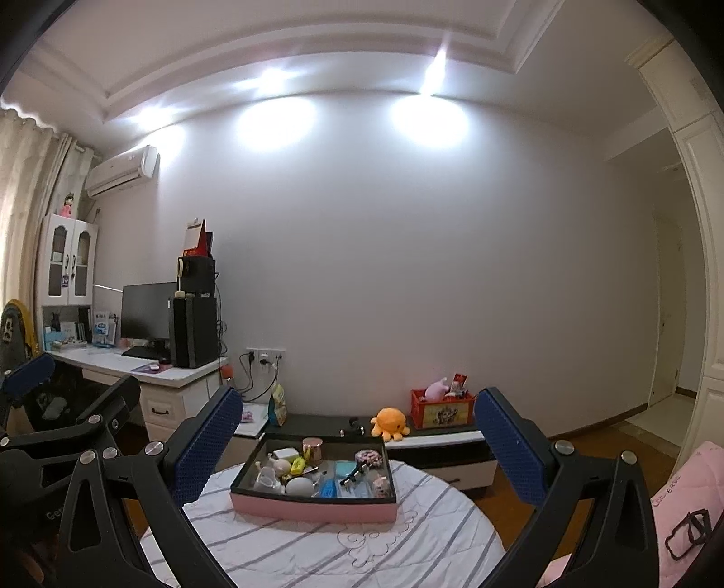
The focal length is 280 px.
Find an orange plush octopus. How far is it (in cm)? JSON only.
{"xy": [392, 423], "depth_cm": 126.4}
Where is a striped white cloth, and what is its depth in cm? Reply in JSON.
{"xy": [326, 543], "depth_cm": 30.9}
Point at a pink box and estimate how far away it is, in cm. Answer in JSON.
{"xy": [312, 505], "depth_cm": 36.1}
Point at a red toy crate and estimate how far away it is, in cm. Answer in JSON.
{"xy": [441, 407], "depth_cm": 134.6}
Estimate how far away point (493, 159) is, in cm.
154.1
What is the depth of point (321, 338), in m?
1.556
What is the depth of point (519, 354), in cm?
156.1
